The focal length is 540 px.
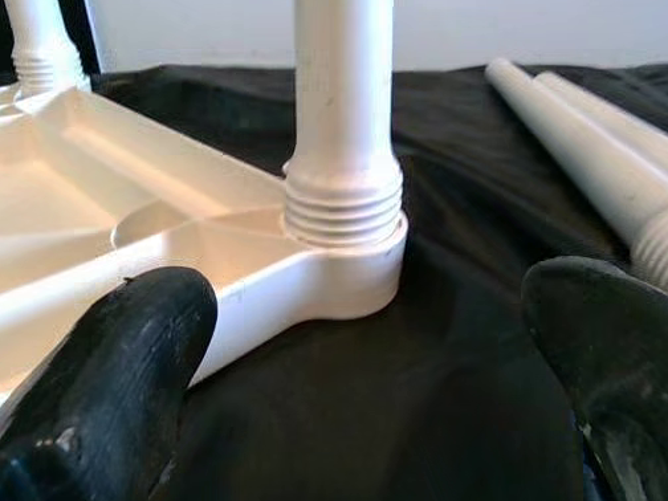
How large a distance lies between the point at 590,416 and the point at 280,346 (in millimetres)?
145

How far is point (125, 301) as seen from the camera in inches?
3.02

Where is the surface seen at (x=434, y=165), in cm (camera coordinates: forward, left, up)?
(37.2, -7.0, 6.0)

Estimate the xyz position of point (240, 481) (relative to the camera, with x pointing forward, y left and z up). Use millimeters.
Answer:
(157, 27, -68)

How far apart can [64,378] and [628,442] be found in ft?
0.235

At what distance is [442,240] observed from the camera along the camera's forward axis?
27.8 cm

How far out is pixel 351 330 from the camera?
0.218 m

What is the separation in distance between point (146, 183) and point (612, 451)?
0.953 feet

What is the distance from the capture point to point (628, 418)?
0.232 ft

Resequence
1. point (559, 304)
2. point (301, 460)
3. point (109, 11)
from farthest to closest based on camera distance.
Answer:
point (109, 11)
point (301, 460)
point (559, 304)

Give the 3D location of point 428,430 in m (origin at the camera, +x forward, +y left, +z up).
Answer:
(0.173, -0.031, -0.058)

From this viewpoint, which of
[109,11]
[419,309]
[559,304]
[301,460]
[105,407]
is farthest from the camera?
[109,11]

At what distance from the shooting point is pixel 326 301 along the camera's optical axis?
22.1 cm

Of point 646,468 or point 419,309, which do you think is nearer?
point 646,468

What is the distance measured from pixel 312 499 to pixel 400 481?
26 mm

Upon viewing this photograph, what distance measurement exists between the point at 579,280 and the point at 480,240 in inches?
7.77

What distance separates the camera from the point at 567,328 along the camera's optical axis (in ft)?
0.282

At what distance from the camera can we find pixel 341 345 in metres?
0.212

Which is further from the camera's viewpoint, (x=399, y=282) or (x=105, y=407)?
(x=399, y=282)

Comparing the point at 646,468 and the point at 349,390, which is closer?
the point at 646,468

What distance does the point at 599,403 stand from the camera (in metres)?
0.076

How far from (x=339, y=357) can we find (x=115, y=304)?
0.454 ft

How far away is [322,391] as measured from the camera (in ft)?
0.624
